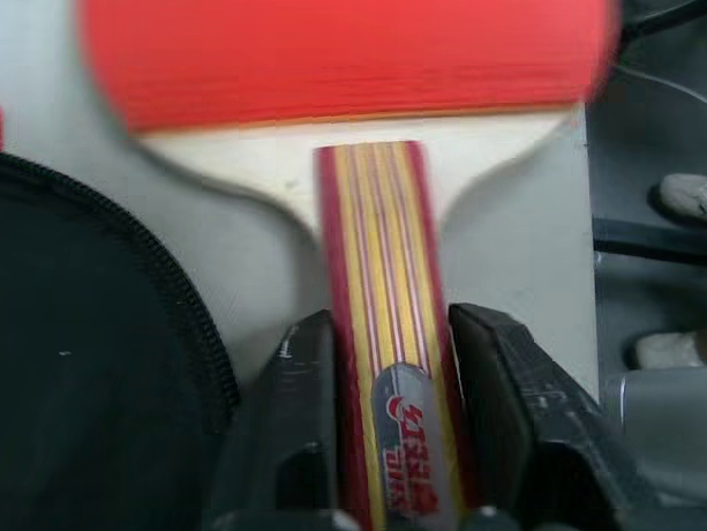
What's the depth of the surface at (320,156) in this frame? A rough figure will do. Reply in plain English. The depth is 11 centimeters.
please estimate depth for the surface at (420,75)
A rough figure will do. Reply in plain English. 13 centimeters.
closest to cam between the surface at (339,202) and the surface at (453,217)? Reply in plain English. Pretty sure it's the surface at (339,202).
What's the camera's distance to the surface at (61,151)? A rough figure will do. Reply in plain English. 13 centimeters, roughly.
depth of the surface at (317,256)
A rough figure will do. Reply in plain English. Maybe 12 centimeters.
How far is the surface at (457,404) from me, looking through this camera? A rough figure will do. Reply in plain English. 9 centimeters or so.
